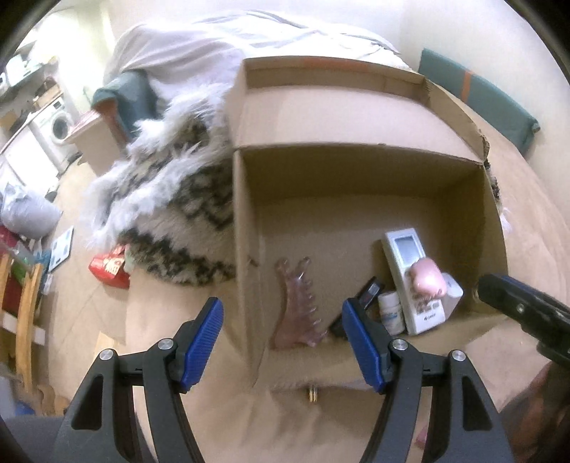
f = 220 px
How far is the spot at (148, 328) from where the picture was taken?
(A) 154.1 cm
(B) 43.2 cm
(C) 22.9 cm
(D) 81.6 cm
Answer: C
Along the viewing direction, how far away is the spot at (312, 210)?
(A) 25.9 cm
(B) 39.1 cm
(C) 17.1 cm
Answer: A
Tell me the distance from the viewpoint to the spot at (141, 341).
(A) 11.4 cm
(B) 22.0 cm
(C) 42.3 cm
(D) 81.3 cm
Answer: B
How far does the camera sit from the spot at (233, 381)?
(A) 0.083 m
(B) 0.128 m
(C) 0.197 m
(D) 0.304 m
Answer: C
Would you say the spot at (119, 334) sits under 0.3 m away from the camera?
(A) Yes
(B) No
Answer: B
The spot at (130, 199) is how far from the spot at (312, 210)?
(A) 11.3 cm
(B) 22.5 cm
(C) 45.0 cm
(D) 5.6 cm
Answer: B
